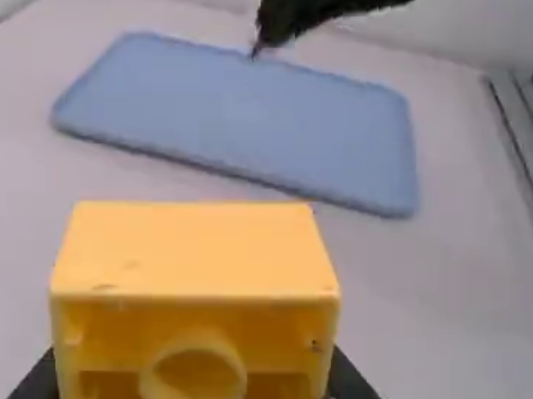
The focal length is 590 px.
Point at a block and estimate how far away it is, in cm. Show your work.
Location: (196, 308)
Edge pixels: (56, 351), (331, 351)
Apparent span = 331 - 56 = 275 px
Actual span ≈ 3.1 cm
Distance from the camera = focal length × actual span / apparent span = 590 × 3.1 / 275 = 6.7 cm
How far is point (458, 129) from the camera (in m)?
0.729
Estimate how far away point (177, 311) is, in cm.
6.4
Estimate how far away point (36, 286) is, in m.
0.428
